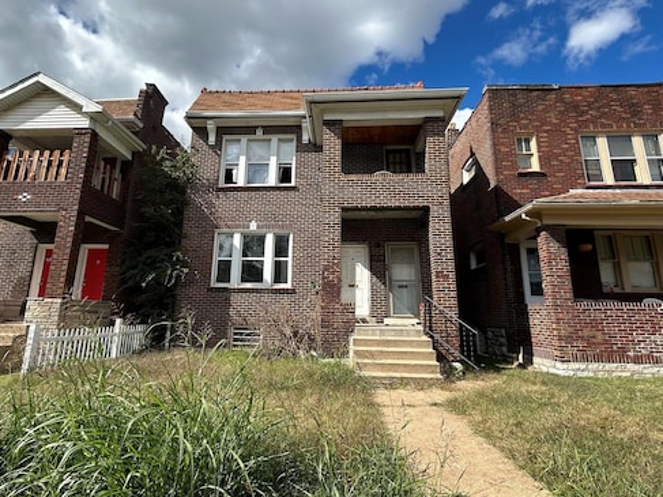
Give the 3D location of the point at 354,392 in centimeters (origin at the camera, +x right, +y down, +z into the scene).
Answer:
(34, 220, 571)

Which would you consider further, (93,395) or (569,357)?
(569,357)

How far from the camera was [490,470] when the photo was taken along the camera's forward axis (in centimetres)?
340

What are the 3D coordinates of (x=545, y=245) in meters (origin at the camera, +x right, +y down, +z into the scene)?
(5.06, -0.08, 8.98)

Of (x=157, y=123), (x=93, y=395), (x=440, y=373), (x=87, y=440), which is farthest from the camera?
(x=157, y=123)

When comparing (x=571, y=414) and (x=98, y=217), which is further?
(x=98, y=217)

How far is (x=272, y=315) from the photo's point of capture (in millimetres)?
10744

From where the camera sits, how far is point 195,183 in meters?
11.6

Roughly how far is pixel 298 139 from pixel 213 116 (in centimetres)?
290

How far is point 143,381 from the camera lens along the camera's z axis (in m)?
2.75

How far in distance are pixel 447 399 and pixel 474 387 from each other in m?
1.16

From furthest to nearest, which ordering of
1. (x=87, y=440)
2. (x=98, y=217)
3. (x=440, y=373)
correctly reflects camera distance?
(x=98, y=217)
(x=440, y=373)
(x=87, y=440)

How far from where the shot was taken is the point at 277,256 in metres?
11.4

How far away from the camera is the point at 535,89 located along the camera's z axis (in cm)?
1168

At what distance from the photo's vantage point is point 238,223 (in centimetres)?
1141

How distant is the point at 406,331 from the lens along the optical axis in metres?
8.55

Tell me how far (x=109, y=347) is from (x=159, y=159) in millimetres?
6337

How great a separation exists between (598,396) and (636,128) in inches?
372

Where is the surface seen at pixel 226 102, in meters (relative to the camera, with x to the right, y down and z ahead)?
(-3.85, -5.32, 13.05)

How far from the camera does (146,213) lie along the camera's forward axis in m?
11.1

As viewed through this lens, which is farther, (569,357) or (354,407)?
(569,357)

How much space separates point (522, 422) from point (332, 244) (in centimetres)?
576

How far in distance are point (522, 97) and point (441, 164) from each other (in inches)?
173
